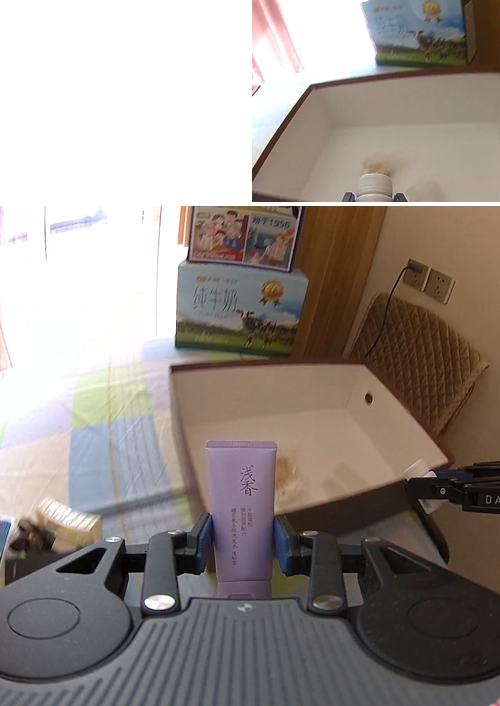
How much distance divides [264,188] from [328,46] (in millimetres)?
1631

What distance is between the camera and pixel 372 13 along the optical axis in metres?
0.577

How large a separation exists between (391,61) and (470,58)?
0.701 ft

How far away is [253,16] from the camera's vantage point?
1.472 meters

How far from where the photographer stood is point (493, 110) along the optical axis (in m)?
0.365

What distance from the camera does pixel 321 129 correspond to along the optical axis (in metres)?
0.446

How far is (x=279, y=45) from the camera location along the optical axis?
5.187ft

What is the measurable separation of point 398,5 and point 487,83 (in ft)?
0.982

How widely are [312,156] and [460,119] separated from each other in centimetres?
27.7

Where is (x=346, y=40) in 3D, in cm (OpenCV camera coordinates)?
(-22.7, -48.1, 177.6)

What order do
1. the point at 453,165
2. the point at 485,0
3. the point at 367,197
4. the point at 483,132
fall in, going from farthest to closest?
the point at 485,0 > the point at 483,132 > the point at 453,165 > the point at 367,197

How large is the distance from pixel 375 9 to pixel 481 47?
366mm

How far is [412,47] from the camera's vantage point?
57.8cm

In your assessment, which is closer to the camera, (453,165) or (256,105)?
(453,165)

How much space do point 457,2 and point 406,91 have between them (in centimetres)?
24.0

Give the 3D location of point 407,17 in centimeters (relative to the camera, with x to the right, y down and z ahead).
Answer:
(7.4, -20.3, 53.2)

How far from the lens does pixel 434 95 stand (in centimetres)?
38.0

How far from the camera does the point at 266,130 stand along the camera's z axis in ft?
1.841

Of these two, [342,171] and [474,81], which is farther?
[342,171]

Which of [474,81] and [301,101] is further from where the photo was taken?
[301,101]

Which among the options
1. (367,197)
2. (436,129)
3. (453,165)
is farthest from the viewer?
(436,129)

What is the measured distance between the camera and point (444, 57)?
1.786ft

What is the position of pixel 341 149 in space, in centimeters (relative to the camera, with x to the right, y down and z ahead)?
(-6.6, 9.0, 42.6)
